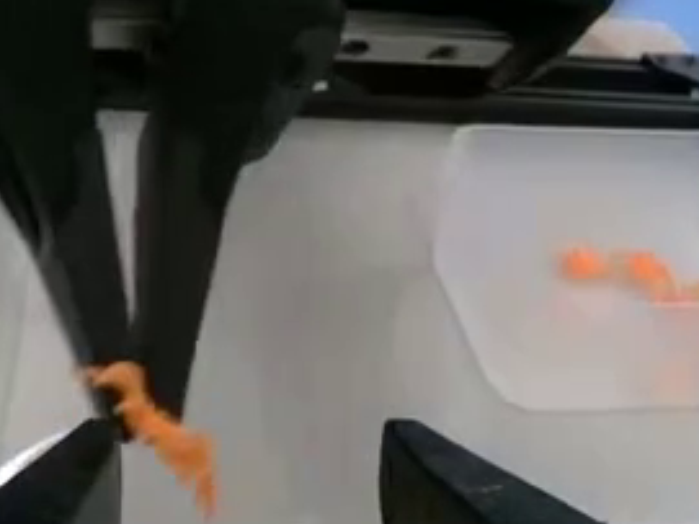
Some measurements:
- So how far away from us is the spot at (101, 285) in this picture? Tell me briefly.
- Maybe 0.134 metres.
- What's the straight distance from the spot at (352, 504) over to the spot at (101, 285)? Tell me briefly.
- That's roughly 0.203 metres.
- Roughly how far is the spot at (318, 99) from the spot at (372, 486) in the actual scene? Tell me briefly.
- My estimate is 0.276 metres.
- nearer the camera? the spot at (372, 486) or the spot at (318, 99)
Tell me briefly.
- The spot at (372, 486) sits closer.
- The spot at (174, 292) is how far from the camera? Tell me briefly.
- It's about 0.138 metres away.
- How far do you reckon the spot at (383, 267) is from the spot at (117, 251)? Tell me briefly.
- I'd say 0.299 metres.
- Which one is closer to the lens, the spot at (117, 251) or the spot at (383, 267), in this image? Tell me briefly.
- That would be the spot at (117, 251).
